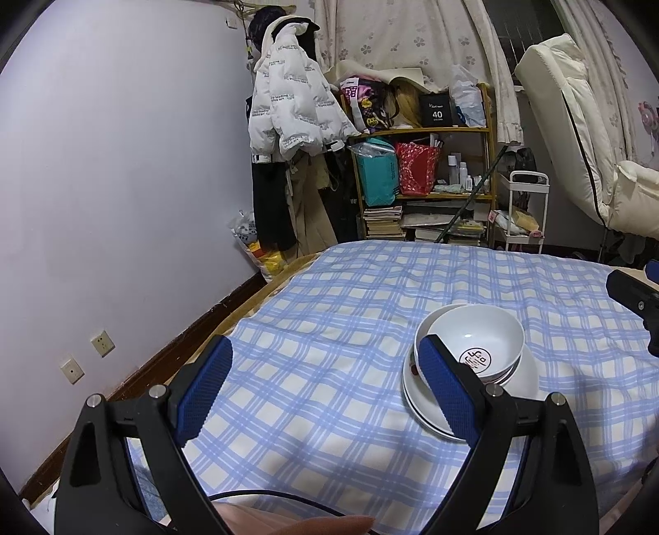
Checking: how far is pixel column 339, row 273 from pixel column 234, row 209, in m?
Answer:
0.93 m
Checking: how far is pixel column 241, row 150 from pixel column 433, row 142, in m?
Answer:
1.01 m
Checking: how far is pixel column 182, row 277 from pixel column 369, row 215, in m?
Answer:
0.97 m
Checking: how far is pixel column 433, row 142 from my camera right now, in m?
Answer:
0.99 m
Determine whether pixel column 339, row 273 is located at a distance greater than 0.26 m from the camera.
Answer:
yes
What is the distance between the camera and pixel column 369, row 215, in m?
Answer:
1.25 m
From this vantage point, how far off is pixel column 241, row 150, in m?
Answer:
1.26 m
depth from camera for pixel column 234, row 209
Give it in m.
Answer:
1.28 m
